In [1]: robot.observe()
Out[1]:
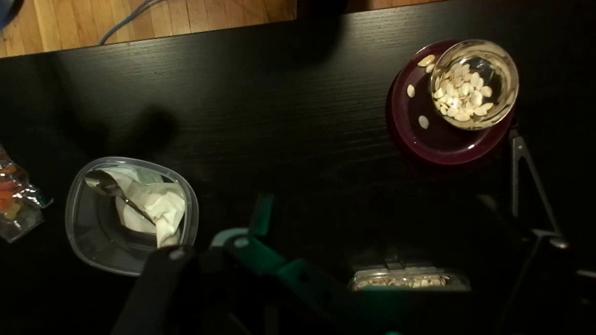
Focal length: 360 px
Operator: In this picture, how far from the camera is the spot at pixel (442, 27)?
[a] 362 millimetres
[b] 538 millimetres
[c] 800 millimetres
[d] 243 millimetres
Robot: [b]
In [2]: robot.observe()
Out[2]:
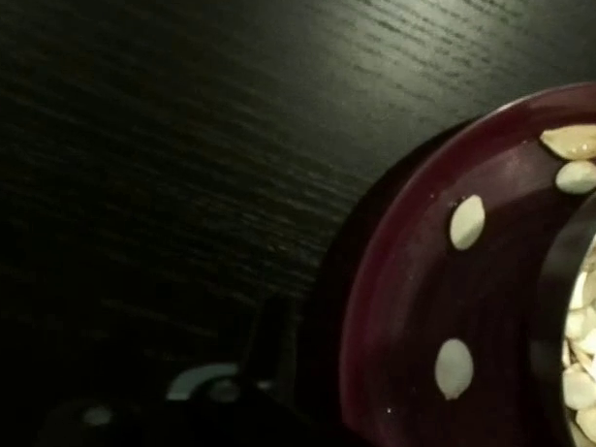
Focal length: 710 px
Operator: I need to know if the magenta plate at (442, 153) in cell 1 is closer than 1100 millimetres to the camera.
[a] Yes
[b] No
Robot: [a]
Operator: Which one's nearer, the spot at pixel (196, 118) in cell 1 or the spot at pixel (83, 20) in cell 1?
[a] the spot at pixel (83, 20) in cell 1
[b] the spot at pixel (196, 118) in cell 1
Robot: [b]
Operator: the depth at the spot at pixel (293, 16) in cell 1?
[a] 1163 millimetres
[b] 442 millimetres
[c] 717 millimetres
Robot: [a]
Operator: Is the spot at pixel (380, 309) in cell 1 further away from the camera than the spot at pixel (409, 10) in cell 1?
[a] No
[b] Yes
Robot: [a]
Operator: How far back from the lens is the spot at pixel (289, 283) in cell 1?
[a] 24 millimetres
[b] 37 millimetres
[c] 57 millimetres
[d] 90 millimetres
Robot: [d]
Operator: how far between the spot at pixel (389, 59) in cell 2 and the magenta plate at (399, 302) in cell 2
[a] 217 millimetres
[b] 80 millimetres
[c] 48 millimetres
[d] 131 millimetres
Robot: [b]
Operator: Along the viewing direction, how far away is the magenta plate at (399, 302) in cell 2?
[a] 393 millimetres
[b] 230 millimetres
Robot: [b]
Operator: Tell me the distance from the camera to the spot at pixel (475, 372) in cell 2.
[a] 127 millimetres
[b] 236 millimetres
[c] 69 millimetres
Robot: [b]
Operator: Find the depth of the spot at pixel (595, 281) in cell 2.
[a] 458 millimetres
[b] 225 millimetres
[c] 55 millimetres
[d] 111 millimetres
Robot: [b]
